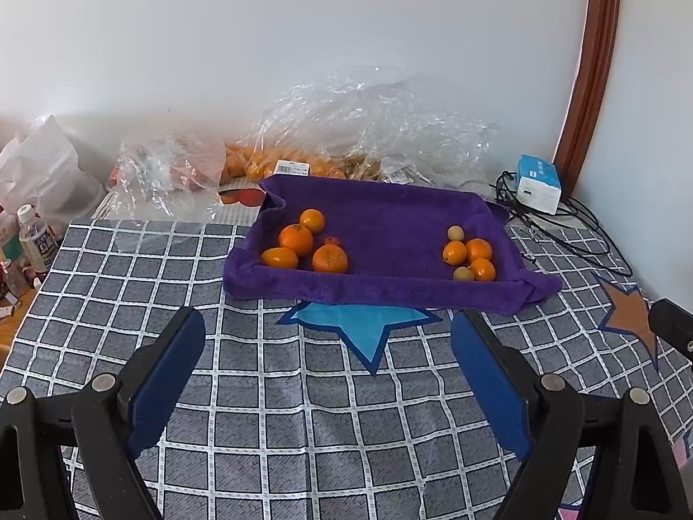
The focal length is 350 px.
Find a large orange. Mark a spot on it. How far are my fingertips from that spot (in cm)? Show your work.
Where the fingertips would meet: at (327, 307), depth: about 13.1 cm
Large orange: at (294, 236), depth: about 40.4 cm
Ahead = object depth - fingertip depth = 40.4 - 13.1 = 27.3 cm
Right of the fingertips: about -3.9 cm
Down from the fingertips: about -1.3 cm
Total distance = sqrt(ahead^2 + right^2 + down^2) = sqrt(27.3^2 + (-3.9)^2 + (-1.3)^2) = 27.6 cm
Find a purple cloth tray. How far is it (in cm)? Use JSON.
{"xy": [390, 229], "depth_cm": 48.2}
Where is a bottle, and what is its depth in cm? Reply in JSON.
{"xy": [37, 239], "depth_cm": 40.6}
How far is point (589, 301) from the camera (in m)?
0.376
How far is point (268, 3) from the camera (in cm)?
50.2
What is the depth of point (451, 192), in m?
0.521
